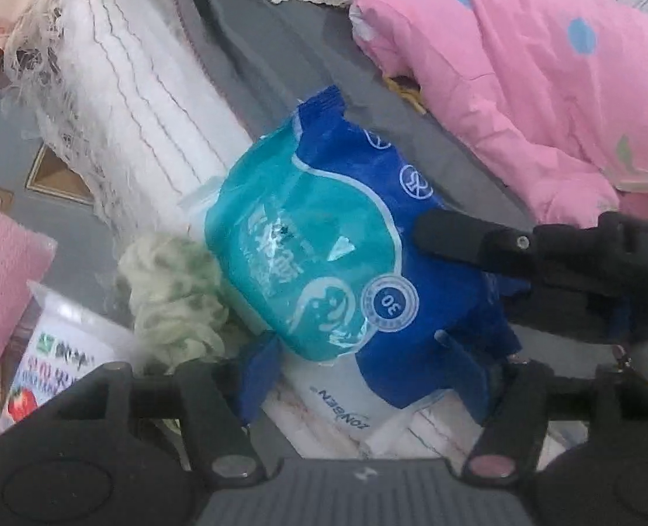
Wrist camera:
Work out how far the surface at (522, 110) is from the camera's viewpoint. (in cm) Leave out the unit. 47.2
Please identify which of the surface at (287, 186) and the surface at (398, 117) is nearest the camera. surface at (287, 186)
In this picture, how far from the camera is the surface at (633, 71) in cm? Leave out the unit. 43.3
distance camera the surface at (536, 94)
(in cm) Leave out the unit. 46.2
